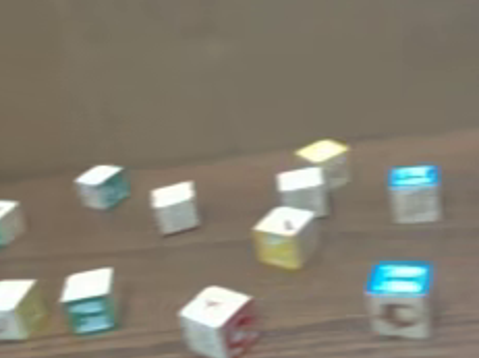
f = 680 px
Q: Please work out how wide the wooden cube at (218, 327) is. In mm, please. Return JSON.
A: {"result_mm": 48}
Q: Can you measure the blue-faced cube at (413, 181) to the wooden cube at (218, 327) (mm)? Return JSON.
A: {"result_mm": 186}
Q: For my depth test, please say which of the wooden cube at (218, 327) and the blue-faced cube at (413, 181) is the farther object. Return JSON.
A: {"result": "blue-faced cube"}
